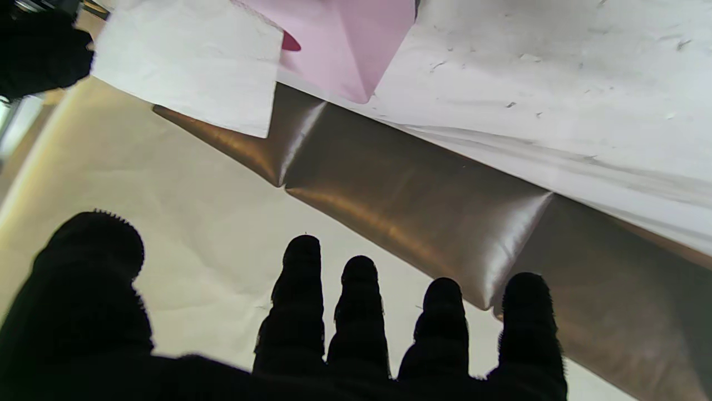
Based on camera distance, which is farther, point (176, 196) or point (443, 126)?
point (176, 196)

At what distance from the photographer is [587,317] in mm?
378

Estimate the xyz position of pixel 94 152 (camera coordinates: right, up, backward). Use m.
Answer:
(-0.587, 0.121, -0.684)

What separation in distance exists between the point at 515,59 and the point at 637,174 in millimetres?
170

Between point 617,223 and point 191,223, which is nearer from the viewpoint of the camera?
point 617,223

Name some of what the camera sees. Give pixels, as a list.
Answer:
- broad flat panel [189,60]

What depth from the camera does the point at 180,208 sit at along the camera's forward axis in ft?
1.930

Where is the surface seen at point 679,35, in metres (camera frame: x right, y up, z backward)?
(0.147, 0.076, -0.132)

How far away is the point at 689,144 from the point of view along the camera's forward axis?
0.194 metres

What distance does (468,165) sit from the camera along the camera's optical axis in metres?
0.464

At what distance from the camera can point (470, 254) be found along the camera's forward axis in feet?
1.432

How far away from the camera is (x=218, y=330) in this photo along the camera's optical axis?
51.3 centimetres

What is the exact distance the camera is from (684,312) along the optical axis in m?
0.354

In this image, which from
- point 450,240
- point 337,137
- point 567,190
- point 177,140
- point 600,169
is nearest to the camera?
point 600,169

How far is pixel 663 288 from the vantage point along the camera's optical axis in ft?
1.195

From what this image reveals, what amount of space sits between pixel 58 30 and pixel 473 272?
1.598ft

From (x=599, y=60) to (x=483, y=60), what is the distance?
0.072 meters

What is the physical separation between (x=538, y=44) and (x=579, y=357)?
383mm
